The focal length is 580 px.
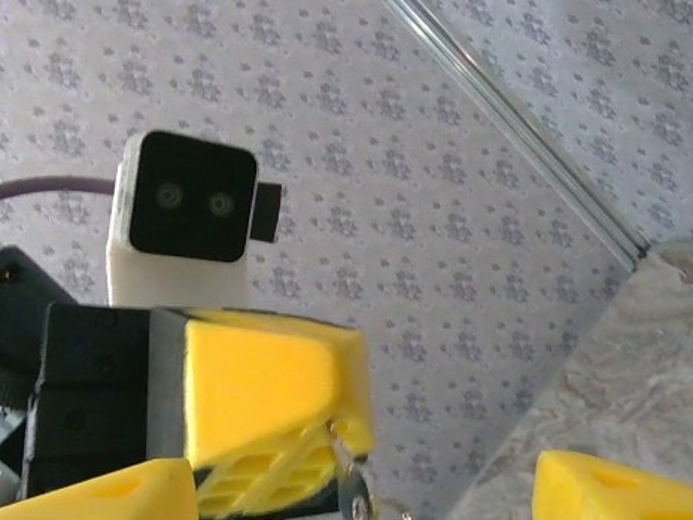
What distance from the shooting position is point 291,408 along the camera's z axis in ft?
0.405

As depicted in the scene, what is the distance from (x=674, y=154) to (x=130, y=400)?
29.25 inches

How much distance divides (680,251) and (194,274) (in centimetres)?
77.8

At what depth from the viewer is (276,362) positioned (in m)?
0.128

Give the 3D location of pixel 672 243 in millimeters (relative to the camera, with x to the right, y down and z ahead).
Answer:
(471, -24, 824)

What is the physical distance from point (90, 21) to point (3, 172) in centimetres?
22.3

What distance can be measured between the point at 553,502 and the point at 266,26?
2.696 feet

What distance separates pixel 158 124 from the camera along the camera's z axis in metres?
0.768

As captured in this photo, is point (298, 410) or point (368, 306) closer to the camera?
point (298, 410)

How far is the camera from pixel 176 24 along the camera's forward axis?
78.2cm

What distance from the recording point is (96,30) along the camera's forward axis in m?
0.758

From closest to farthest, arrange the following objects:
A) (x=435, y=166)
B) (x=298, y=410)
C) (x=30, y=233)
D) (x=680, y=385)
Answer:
(x=298, y=410)
(x=680, y=385)
(x=30, y=233)
(x=435, y=166)

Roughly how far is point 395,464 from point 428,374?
13.3 cm

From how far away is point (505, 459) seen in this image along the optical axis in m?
0.744

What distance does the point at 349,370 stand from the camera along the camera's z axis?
0.126 m

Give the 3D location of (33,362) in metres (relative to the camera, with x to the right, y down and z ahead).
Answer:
(-0.123, 0.040, 0.229)

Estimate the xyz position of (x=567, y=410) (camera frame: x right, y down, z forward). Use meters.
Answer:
(0.277, 0.189, 0.722)

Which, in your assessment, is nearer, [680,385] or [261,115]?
[680,385]

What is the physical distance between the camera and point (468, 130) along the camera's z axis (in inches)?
34.33

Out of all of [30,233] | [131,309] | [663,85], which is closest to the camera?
[131,309]

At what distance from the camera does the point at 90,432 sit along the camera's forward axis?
170 mm

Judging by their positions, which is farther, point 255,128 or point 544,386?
point 544,386

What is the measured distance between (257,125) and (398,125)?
0.204 metres
